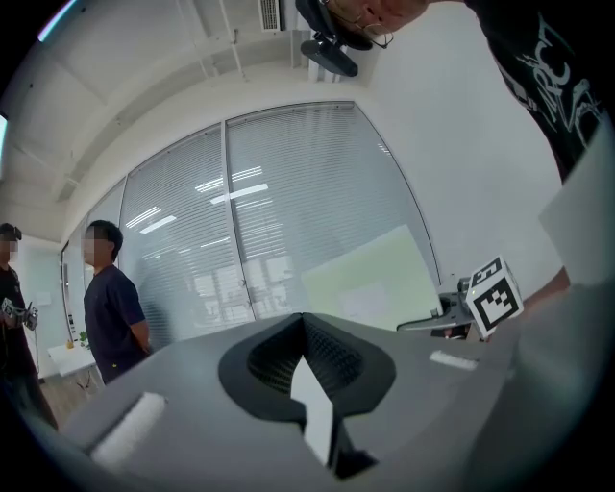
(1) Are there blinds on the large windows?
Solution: Yes, the large windows have blinds.
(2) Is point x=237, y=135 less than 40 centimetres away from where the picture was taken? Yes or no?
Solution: no
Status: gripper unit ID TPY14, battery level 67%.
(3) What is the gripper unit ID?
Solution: TPY14
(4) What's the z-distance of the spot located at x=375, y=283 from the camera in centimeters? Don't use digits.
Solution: twenty-six centimetres
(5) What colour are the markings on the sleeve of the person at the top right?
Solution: White
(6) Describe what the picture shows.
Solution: A fisheye view from a gripper shows an indoor room with glass panels, a grey surface, a cube with black-and-white markers, two people standing on the left and another person leaning in at the top right.
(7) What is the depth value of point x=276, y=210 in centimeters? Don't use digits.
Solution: seventy-nine centimetres
